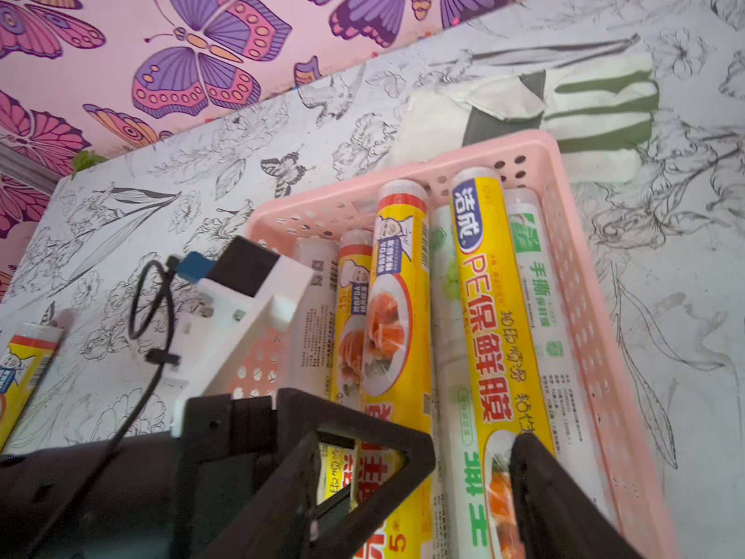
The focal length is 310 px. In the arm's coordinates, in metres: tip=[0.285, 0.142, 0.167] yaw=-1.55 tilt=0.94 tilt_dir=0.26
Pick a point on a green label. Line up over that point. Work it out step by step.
Green label: pixel (523, 226)
Spot straight below the gripper: (474, 444)
Error right in the image ≈ 0.046 m
Error up in the image ≈ 0.135 m
Image right, in the arm's axes = (cos(yaw), sin(yaw)) = (cos(-1.55), sin(-1.55)) = (0.021, -1.000)
Image up, in the arm's axes = (-sin(yaw), cos(yaw)) = (1.000, 0.021)
Move = error right × image right + error up × image up = 0.046 × (0.021, -1.000) + 0.135 × (1.000, 0.021) = (0.136, -0.043) m
Goal = tip + move = (0.285, 0.142) + (0.136, -0.043) = (0.421, 0.099) m
Distance to move = √(0.136² + (-0.043)²) = 0.143 m
Already lined up (within 0.02 m)? 0.143 ≥ 0.02, so no
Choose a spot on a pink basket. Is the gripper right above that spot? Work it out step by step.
Pink basket: pixel (336, 208)
Spot straight below the gripper: (474, 444)
Error right in the image ≈ -0.104 m
Error up in the image ≈ 0.168 m
Image right, in the arm's axes = (cos(yaw), sin(yaw)) = (cos(-1.55), sin(-1.55)) = (0.021, -1.000)
Image up, in the arm's axes = (-sin(yaw), cos(yaw)) = (1.000, 0.021)
Move = error right × image right + error up × image up = -0.104 × (0.021, -1.000) + 0.168 × (1.000, 0.021) = (0.166, 0.108) m
Goal = tip + move = (0.285, 0.142) + (0.166, 0.108) = (0.451, 0.250) m
Distance to move = √(0.166² + 0.108²) = 0.198 m
Lined up (within 0.02 m)? 0.198 ≥ 0.02, so no
